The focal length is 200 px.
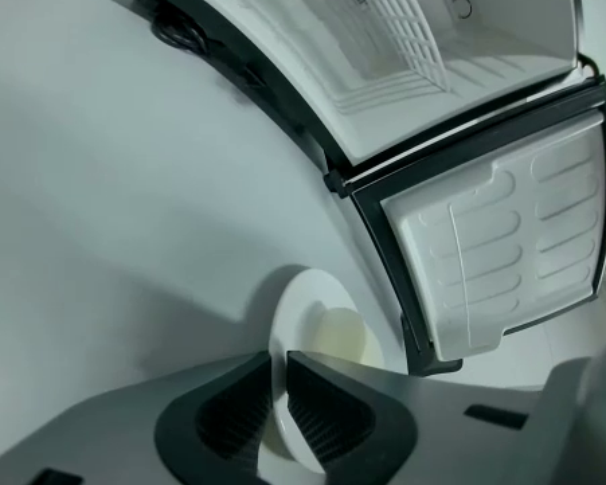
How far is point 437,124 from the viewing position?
0.232 metres

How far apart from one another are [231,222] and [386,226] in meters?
0.228

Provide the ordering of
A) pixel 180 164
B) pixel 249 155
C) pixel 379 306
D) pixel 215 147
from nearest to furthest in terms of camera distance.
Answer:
pixel 180 164, pixel 215 147, pixel 249 155, pixel 379 306

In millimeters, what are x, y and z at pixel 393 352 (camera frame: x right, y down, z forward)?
(166, 194, 325)

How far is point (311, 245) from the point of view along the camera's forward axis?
215mm

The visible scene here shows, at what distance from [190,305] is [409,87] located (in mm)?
412

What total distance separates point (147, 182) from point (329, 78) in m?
0.415

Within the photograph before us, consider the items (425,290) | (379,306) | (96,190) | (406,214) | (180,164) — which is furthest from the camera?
(379,306)

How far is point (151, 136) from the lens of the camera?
0.104 metres

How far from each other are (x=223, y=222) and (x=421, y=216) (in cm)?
26.7

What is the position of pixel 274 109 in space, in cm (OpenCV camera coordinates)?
(-3.5, -18.6, 25.5)

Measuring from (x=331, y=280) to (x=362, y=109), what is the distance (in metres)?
0.317

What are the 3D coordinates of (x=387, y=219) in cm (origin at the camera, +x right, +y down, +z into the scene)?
(12.0, -3.3, 28.3)

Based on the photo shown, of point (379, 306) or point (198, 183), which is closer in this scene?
point (198, 183)

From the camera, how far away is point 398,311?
419 mm

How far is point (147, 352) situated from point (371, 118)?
38.8 centimetres

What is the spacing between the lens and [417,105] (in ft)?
0.833

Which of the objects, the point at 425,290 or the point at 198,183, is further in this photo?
the point at 425,290

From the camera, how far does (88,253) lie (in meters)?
0.061

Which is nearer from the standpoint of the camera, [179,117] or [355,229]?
[179,117]

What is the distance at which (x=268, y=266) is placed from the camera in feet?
0.500

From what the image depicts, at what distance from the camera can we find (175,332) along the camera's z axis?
83 millimetres

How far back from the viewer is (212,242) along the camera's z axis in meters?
0.121
